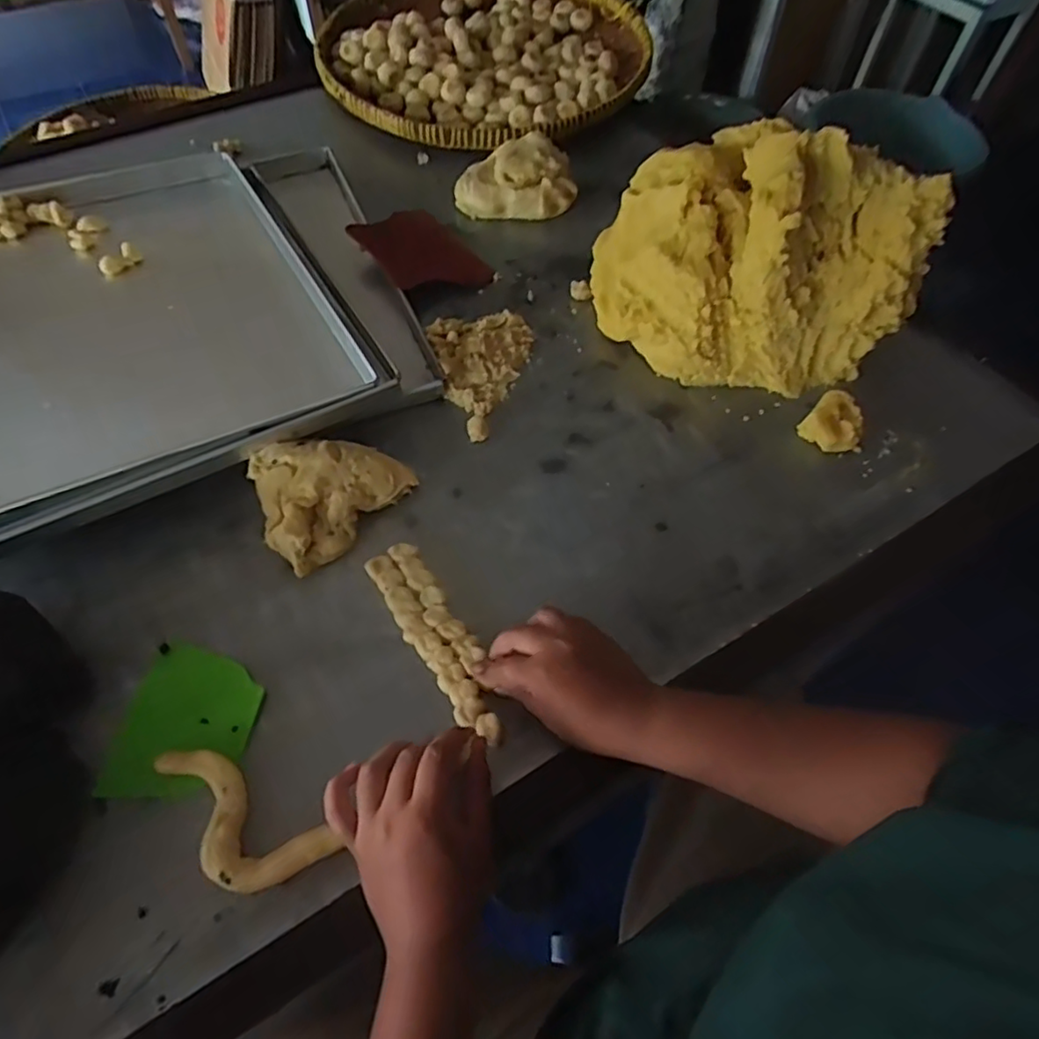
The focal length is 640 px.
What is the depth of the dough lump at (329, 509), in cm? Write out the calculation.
Endpoints: (247, 477), (416, 477)
True span ≈ 16.2 cm
Span in the image = 416 - 247 = 169 px
Distance from the camera = focal length · true span / span in the image = 640 · 16.2 / 169 = 61.3 cm
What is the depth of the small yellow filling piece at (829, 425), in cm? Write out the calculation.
Endpoints: (795, 427), (863, 427)
True span ≈ 7.1 cm
Span in the image = 863 - 795 = 68 px
Distance from the camera = focal length · true span / span in the image = 640 · 7.1 / 68 = 66.8 cm
